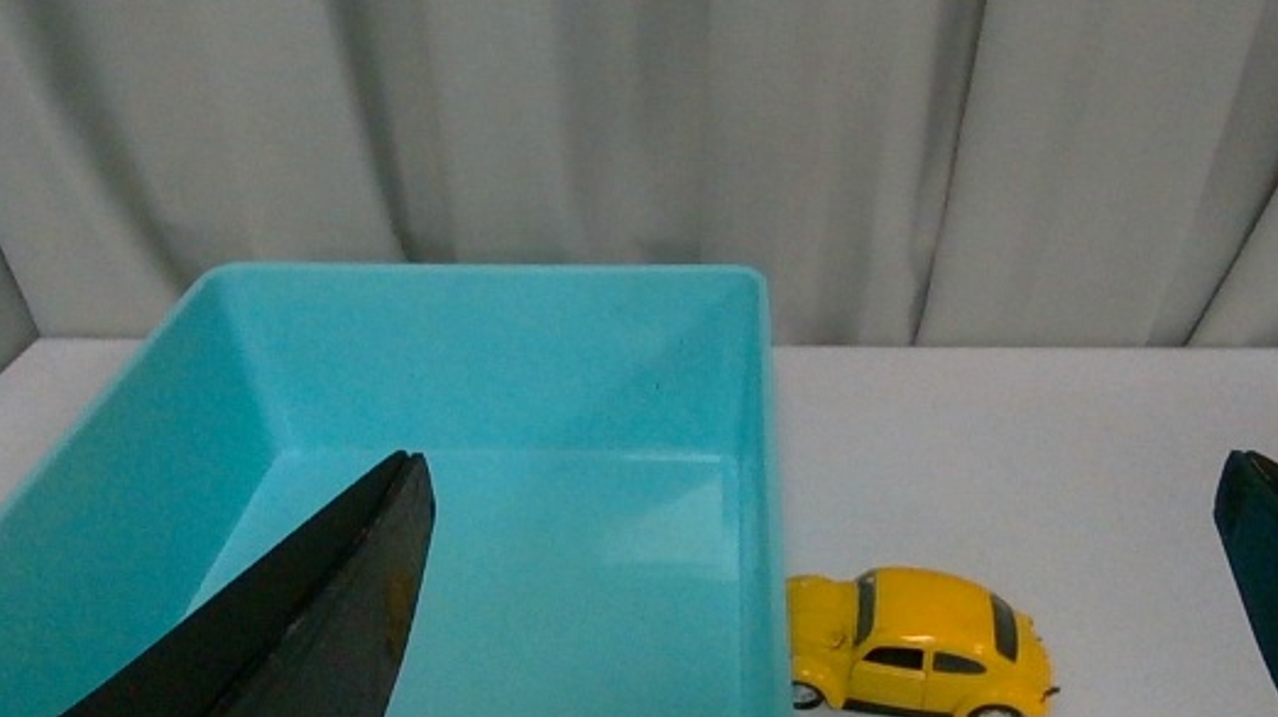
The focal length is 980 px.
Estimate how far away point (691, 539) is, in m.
0.424
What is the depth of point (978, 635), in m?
0.342
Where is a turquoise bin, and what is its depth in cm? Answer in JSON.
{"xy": [760, 390], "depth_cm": 36.7}
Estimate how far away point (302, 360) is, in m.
0.438
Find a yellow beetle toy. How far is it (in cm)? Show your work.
Pixel: (919, 644)
Opposite edges: (912, 715), (931, 572)
Size in pixels = √((931 - 912)² + (715 - 572)²) = 144 px
Actual size ≈ 5.0 cm
Distance from the camera = focal length × actual size / size in pixels = 980 × 5.0 / 144 = 34.0 cm
